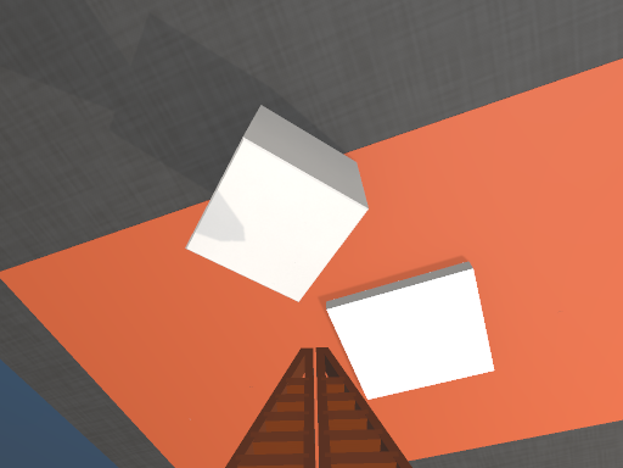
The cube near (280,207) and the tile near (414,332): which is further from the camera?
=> tile
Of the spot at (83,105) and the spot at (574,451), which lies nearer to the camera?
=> spot at (83,105)
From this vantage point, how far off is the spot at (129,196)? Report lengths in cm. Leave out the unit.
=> 21.1
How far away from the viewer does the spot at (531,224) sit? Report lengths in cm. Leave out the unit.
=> 21.7
